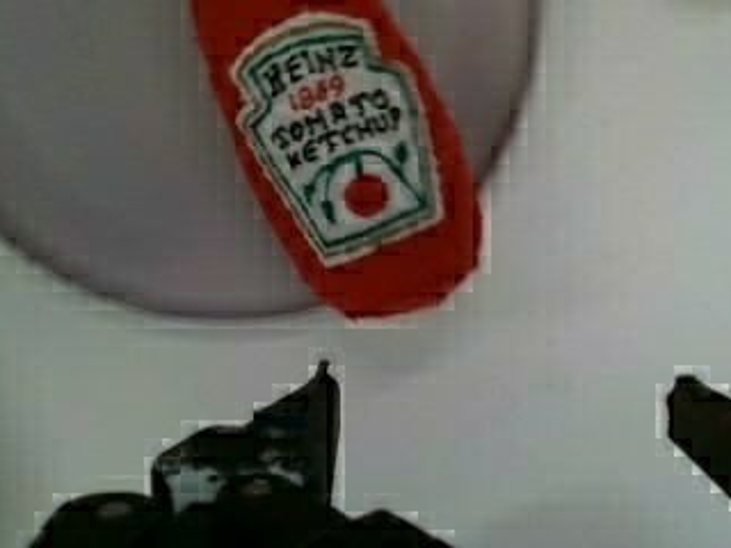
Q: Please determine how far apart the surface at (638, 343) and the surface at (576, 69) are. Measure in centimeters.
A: About 11.3 centimeters, straight-line.
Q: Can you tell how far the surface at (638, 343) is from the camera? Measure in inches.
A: Somewhere near 10.6 inches.
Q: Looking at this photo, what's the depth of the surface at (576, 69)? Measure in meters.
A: It's 0.288 meters away.
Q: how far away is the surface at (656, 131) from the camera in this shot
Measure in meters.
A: About 0.283 meters from the camera.
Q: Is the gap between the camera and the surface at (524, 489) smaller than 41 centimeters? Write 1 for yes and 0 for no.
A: 1
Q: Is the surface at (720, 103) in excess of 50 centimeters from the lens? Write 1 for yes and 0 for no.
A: 0
